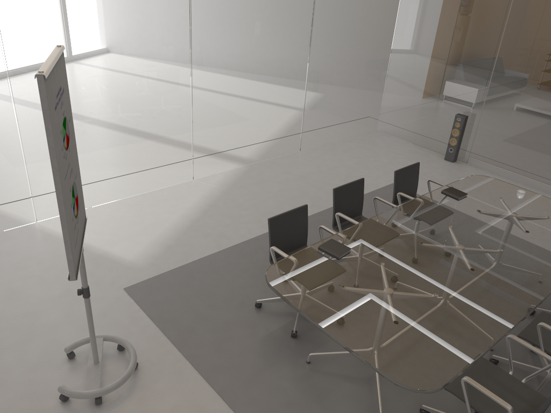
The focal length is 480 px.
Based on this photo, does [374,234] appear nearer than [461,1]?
Yes

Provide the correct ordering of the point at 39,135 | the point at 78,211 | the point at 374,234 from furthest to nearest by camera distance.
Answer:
the point at 39,135 → the point at 374,234 → the point at 78,211

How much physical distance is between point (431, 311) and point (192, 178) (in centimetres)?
380

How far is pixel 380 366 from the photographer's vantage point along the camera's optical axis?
251cm

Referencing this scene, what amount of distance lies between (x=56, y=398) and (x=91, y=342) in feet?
1.32

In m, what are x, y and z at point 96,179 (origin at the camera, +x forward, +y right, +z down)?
(5.14, -1.93, -0.29)

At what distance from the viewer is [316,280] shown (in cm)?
313

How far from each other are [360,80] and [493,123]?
2051 millimetres

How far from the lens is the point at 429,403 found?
321 cm

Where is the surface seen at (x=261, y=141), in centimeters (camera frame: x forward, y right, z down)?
(655, -19, -90)

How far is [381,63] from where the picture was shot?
25.0 ft

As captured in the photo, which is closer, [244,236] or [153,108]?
[244,236]

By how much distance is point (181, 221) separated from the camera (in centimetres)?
509

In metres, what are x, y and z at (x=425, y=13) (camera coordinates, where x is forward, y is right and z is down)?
(7.04, 2.22, -2.85)

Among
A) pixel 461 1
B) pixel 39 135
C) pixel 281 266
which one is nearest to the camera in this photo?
pixel 281 266

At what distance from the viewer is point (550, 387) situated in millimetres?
3395

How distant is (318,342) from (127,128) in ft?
10.1

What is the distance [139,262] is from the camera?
4.40 m

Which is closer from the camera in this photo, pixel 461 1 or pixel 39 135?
pixel 39 135

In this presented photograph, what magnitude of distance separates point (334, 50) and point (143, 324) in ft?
15.7

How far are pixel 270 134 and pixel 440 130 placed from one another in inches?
107

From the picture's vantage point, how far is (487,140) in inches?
269

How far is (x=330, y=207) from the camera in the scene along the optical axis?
18.4 ft
